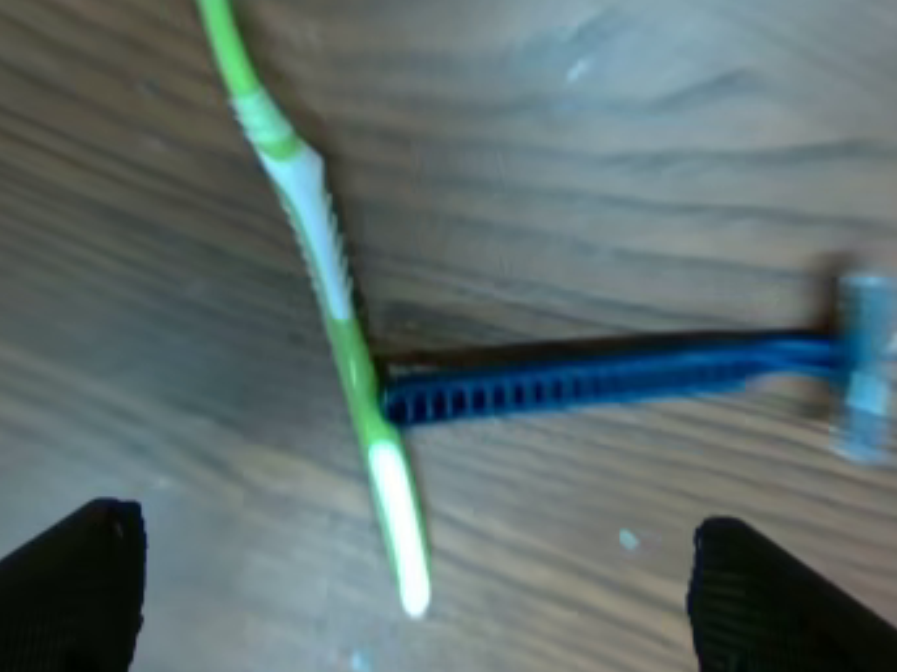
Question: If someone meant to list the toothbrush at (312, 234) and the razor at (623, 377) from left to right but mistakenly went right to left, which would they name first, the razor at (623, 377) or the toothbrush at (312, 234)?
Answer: the razor

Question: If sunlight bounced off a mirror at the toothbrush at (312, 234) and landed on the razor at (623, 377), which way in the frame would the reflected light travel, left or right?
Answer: right

